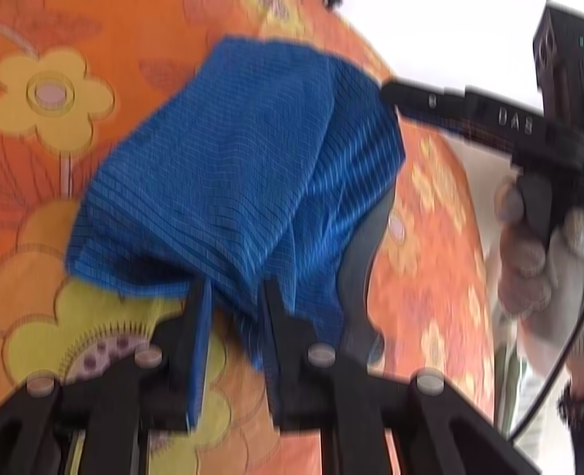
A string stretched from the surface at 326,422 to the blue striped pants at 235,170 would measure 12 cm.
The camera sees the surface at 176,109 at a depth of 18 cm.
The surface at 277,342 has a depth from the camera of 9 cm.
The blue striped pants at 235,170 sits 16 cm from the camera.
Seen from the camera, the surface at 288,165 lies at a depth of 17 cm.
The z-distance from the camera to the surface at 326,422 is 7 cm.
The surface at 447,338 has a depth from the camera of 38 cm.
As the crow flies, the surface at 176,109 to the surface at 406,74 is 55 cm.
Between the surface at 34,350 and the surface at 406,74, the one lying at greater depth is the surface at 406,74.
